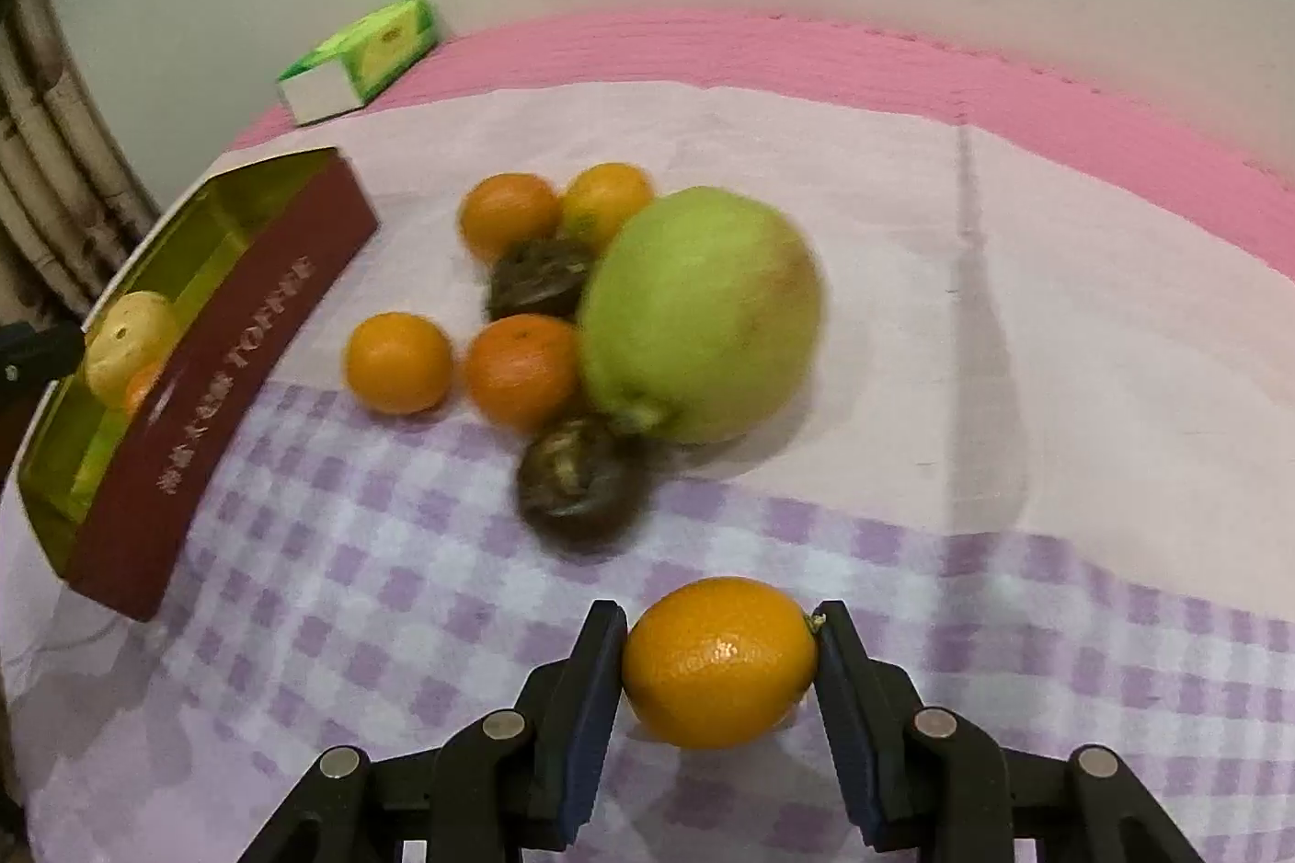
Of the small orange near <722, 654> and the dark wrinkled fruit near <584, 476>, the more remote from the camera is the dark wrinkled fruit.
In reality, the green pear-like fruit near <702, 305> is 6.0 cm wide.
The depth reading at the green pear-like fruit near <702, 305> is 12.0 cm.
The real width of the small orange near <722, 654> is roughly 3.7 cm.
